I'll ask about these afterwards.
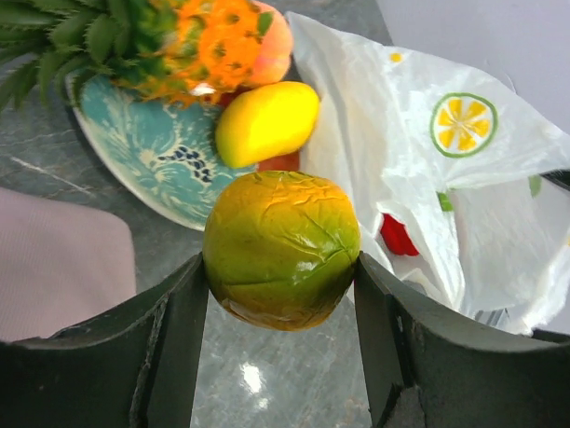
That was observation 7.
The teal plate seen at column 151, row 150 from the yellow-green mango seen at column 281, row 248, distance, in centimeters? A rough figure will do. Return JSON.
{"answer_cm": 19}
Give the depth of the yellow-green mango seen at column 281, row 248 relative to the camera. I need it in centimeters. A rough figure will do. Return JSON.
{"answer_cm": 12}
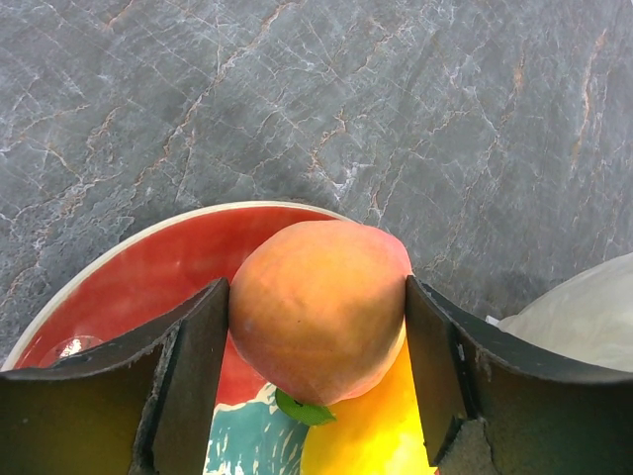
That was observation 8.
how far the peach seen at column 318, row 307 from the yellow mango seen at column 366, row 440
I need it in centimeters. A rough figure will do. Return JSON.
{"answer_cm": 7}
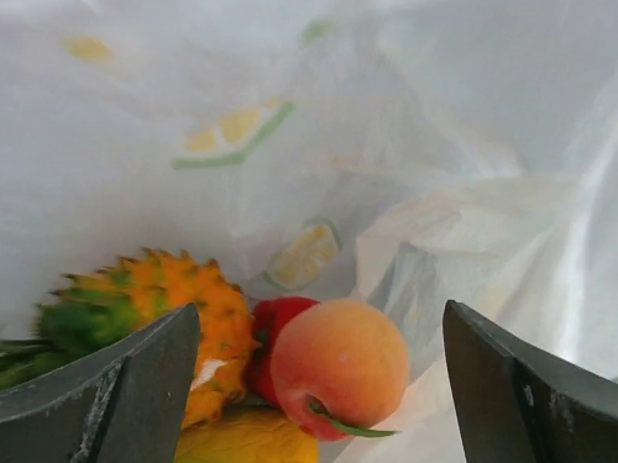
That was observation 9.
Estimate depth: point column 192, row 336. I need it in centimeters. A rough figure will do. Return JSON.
{"answer_cm": 14}
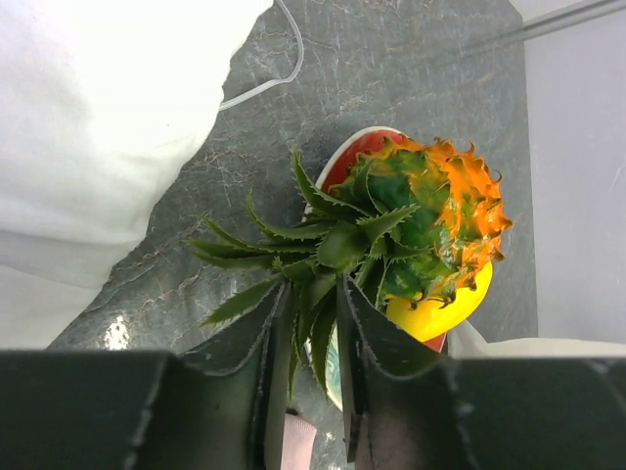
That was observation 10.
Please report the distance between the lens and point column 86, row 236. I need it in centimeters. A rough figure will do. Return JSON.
{"answer_cm": 13}
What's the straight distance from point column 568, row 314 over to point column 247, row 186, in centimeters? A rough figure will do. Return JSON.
{"answer_cm": 81}
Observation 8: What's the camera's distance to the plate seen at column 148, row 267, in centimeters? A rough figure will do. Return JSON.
{"answer_cm": 15}
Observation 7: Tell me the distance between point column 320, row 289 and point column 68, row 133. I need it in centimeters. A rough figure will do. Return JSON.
{"answer_cm": 22}
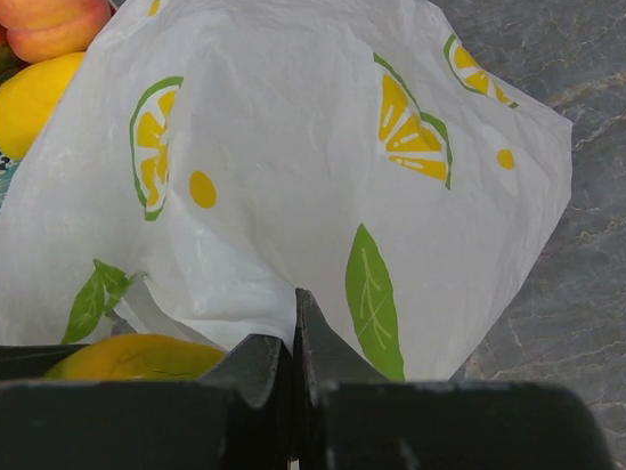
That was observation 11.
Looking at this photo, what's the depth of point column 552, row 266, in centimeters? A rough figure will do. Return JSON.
{"answer_cm": 35}
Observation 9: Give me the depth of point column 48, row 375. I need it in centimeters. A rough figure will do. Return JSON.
{"answer_cm": 9}
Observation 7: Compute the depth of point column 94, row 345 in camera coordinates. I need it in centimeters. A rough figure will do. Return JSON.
{"answer_cm": 6}
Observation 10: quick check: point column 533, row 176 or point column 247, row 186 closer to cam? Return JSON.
{"answer": "point column 247, row 186"}
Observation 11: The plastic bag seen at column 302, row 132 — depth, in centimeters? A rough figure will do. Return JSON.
{"answer_cm": 18}
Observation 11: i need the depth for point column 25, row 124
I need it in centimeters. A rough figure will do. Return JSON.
{"answer_cm": 30}
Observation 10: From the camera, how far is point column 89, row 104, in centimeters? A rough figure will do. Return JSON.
{"answer_cm": 12}
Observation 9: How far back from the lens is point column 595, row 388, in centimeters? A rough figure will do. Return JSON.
{"answer_cm": 8}
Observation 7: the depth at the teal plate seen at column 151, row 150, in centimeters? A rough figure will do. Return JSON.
{"answer_cm": 27}
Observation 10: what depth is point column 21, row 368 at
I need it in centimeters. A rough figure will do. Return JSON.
{"answer_cm": 3}
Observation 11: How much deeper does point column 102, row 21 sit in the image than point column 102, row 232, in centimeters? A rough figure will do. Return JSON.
{"answer_cm": 9}
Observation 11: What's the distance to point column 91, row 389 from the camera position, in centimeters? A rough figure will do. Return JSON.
{"answer_cm": 3}
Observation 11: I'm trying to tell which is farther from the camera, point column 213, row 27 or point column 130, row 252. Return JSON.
{"answer": "point column 130, row 252"}
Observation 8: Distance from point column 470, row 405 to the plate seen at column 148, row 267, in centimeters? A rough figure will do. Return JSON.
{"answer_cm": 13}
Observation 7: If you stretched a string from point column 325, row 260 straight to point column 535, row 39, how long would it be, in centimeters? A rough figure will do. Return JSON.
{"answer_cm": 78}
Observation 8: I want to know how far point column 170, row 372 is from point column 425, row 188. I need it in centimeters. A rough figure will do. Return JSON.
{"answer_cm": 23}
